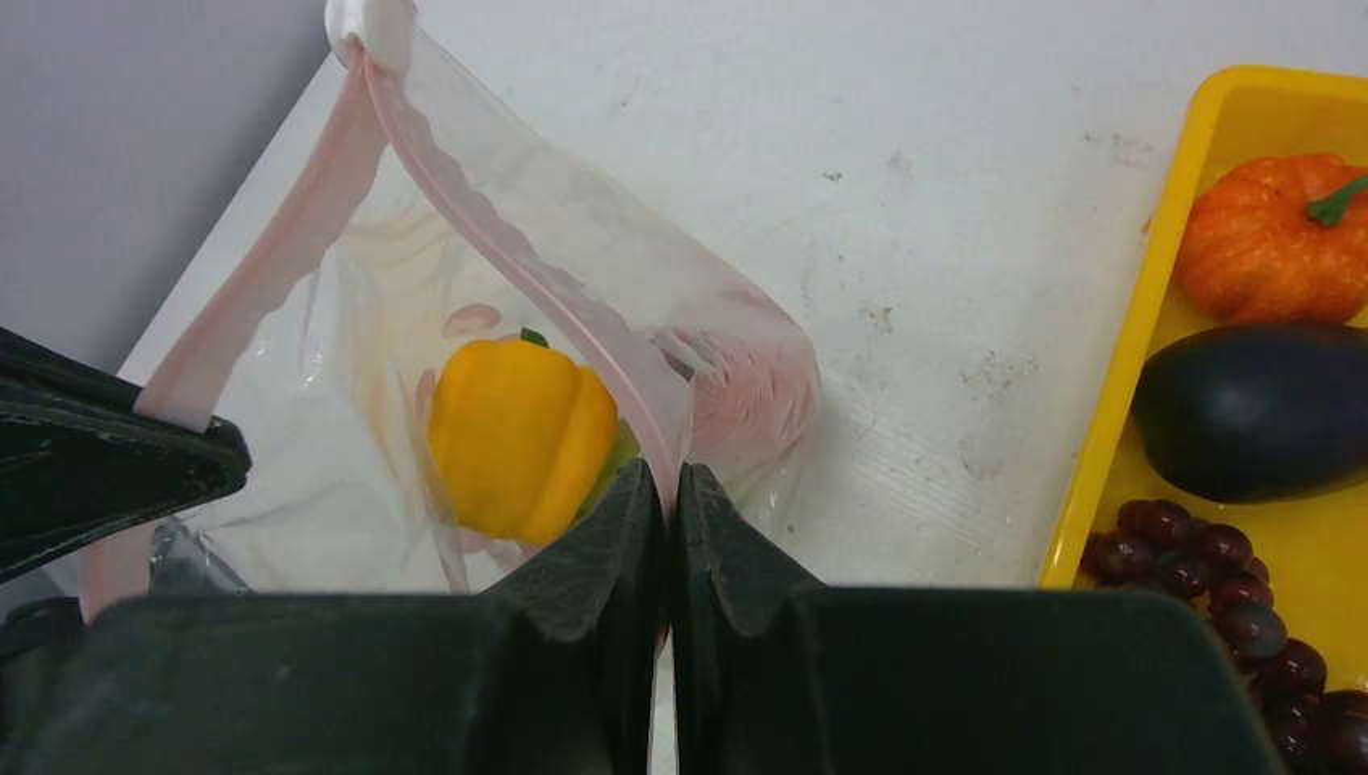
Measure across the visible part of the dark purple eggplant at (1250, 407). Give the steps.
Real size ≈ 7.2 cm
Edges: (1250, 325), (1250, 501)
Apparent size = 501 - 325 = 176 px
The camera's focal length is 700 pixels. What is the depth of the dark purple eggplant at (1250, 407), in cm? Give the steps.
Distance from the camera = focal length × real size / apparent size = 700 × 7.2 / 176 = 28.6 cm
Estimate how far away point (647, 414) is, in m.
0.121
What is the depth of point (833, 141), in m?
0.431
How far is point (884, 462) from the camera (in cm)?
37.3
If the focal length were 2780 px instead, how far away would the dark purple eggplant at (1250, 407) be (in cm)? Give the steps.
Distance from the camera = focal length × real size / apparent size = 2780 × 7.2 / 176 = 113.7 cm
